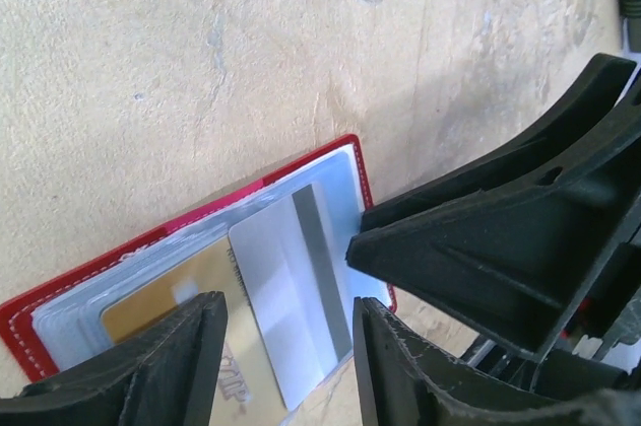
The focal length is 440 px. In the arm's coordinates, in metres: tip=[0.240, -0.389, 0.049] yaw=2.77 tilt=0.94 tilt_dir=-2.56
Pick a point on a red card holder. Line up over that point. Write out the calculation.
Red card holder: pixel (11, 315)
Spot straight below the gripper: (230, 281)
Error right in the image ≈ -0.075 m
Error up in the image ≈ 0.000 m
Image right, in the arm's axes = (cos(yaw), sin(yaw)) = (cos(2.77), sin(2.77)) = (-0.932, 0.363)
Image up, in the arm's axes = (-sin(yaw), cos(yaw)) = (-0.363, -0.932)
Move = error right × image right + error up × image up = -0.075 × (-0.932, 0.363) + 0.000 × (-0.363, -0.932) = (0.070, -0.027) m
Target = tip + move = (0.240, -0.389) + (0.070, -0.027) = (0.310, -0.416) m
Length of the move = √(0.070² + (-0.027)²) = 0.075 m
Lined up to begin with (within 0.02 m)? 0.075 ≥ 0.02, so no
